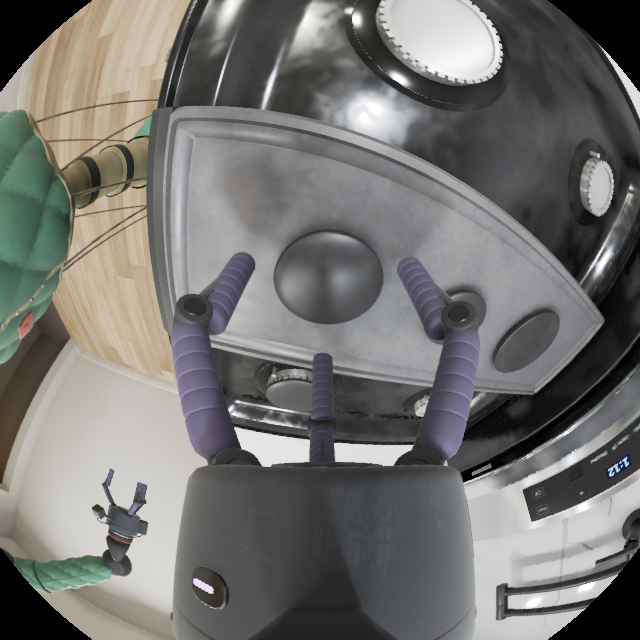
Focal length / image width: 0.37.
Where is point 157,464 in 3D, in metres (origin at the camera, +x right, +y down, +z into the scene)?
(-1.443, 1.283, 1.472)

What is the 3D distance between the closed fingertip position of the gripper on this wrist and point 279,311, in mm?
58

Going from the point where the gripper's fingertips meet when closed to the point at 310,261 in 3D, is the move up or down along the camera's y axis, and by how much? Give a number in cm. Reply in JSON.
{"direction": "up", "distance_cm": 2.8}

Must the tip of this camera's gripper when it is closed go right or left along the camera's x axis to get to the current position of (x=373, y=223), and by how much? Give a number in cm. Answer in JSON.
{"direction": "right", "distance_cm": 2.9}

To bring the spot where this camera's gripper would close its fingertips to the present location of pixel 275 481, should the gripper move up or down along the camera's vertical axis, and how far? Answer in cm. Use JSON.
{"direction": "down", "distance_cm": 3.4}

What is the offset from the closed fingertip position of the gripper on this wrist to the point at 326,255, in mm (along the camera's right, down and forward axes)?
(1, -31, 5)

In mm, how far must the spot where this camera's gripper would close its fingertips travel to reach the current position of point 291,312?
54

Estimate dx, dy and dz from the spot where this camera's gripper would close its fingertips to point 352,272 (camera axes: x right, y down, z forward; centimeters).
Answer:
(1.7, -2.2, 1.2)

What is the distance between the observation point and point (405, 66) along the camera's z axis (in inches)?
3.54

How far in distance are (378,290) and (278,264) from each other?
0.067m

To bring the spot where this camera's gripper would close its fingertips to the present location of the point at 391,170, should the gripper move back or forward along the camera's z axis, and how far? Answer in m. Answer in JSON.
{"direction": "back", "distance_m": 0.026}

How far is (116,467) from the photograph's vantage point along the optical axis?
1.259 meters

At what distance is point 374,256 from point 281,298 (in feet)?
0.220

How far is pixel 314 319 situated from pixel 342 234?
6.6 cm

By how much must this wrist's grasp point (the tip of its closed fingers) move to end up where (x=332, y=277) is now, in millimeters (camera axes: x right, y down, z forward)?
(5, -19, 15)

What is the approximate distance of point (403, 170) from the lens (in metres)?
0.103

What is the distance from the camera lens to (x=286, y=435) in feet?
1.374

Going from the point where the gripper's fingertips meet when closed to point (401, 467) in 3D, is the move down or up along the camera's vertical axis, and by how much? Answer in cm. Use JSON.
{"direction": "down", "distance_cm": 3.4}

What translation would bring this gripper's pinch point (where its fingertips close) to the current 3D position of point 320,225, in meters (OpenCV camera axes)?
(-0.003, -0.049, 0.002)

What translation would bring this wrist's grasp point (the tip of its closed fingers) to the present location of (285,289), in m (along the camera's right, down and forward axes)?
(-0.025, -0.013, 0.022)
